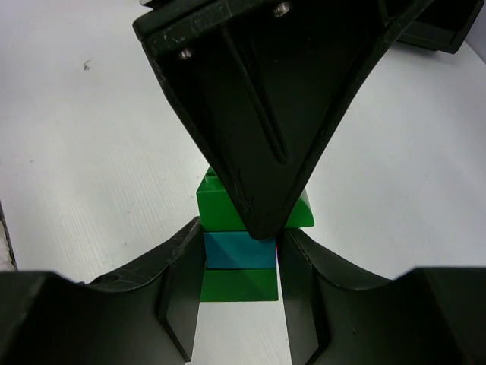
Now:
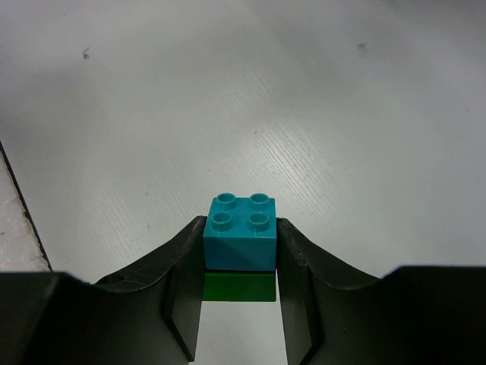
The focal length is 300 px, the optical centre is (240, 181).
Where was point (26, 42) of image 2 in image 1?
[26, 42]
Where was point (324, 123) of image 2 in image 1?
hidden
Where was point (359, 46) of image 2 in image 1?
hidden
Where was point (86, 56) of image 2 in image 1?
[86, 68]
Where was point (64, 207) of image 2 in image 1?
[42, 215]
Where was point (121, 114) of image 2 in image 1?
[113, 130]
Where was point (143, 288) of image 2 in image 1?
on the gripper
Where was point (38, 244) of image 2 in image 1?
[8, 248]
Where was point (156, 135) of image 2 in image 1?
[145, 156]
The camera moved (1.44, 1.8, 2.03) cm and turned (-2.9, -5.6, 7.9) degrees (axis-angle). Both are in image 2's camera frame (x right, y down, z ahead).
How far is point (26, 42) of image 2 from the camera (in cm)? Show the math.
Same point in image 1: (26, 42)
Lens distortion: small
With the camera's turn undone = (26, 42) rotated by (2.9, 5.6, -7.9) degrees = (47, 61)
Parallax in x = 47 - 26 = 21 px
Pixels from centre = 47 - 240 = -193 px
Depth = (focal length · move right - pixels from centre · move ahead) / parallax = (300 · 1.44 - (-193) · 2.03) / 21 = (432 - (-391.79)) / 21 = 823.79 / 21 = 39.2 cm
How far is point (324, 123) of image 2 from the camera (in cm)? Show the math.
Same point in image 1: hidden, so can't triangulate
Depth ≈ 34.2 cm
